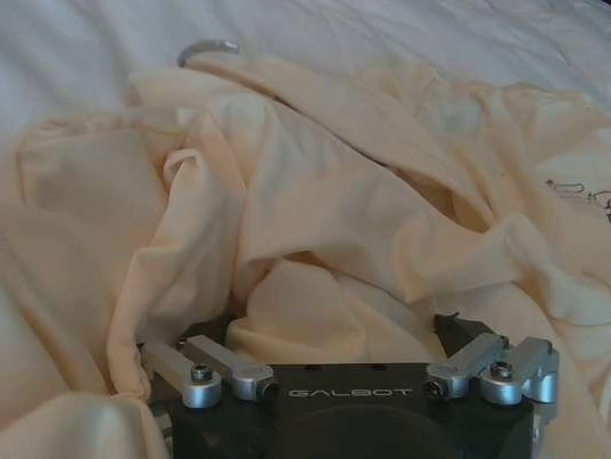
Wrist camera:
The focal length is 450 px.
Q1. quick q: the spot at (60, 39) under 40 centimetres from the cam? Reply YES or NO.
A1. YES

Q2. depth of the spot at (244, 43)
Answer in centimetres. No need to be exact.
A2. roughly 37 centimetres

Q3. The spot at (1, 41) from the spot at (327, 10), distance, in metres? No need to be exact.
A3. roughly 0.36 metres

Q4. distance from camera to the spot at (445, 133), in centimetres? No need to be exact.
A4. roughly 37 centimetres

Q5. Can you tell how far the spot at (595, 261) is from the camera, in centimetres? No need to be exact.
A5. roughly 26 centimetres

